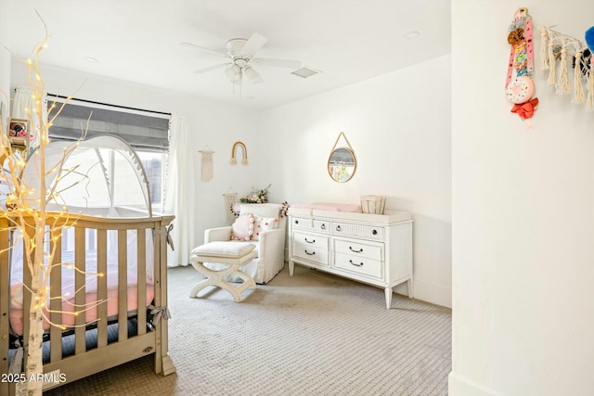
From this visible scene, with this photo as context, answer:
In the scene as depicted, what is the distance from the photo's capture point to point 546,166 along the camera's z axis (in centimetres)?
137

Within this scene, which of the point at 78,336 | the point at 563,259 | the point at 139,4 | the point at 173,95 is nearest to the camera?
the point at 563,259

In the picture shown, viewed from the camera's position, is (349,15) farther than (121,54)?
No

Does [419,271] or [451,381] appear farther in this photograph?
[419,271]

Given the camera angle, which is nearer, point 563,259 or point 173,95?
point 563,259

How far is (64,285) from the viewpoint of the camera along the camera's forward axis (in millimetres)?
1661

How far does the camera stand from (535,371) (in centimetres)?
141

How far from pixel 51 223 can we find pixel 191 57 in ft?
7.15

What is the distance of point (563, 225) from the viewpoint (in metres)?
1.33

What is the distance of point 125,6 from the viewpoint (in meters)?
2.18

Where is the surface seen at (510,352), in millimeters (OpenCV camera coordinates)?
(1028, 745, 1479)

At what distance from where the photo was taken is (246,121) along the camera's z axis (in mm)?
5070

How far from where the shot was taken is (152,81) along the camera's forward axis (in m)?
3.77

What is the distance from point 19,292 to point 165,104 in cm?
326

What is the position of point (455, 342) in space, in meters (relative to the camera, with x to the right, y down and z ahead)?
(0.85, 0.78, 1.66)

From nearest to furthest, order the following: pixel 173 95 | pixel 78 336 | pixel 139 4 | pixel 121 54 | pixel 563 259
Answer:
pixel 563 259 < pixel 78 336 < pixel 139 4 < pixel 121 54 < pixel 173 95

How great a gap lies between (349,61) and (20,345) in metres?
3.25

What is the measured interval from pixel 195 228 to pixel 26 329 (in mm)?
3079

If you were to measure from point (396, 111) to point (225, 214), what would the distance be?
2914mm

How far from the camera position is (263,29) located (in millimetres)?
2500

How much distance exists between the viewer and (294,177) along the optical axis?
4676 mm

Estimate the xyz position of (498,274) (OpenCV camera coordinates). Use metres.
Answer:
(0.99, 0.37, 1.51)

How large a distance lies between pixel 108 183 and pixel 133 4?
5.40 feet
